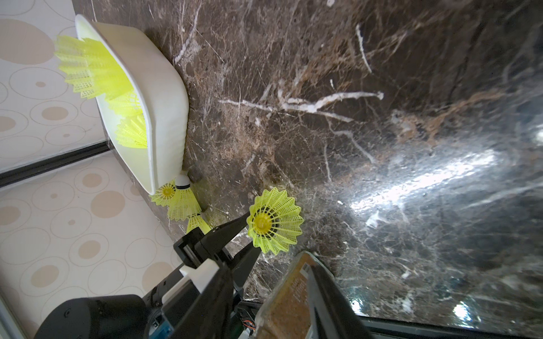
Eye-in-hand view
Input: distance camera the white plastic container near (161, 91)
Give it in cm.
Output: 23
